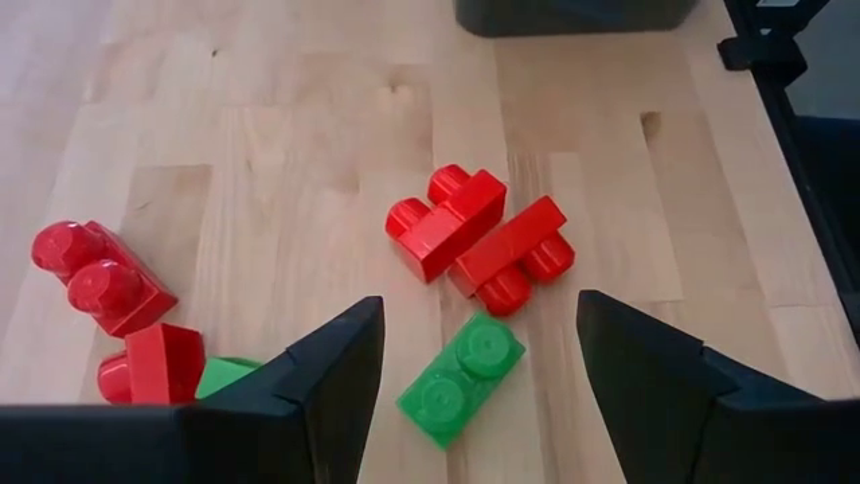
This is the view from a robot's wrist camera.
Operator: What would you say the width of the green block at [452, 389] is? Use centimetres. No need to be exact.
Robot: 3 centimeters
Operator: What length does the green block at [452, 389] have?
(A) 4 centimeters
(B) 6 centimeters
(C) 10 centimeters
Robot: B
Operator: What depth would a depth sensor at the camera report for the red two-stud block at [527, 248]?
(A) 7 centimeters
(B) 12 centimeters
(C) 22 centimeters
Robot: C
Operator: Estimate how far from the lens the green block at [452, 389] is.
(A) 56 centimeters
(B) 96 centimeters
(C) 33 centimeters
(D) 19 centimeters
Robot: D
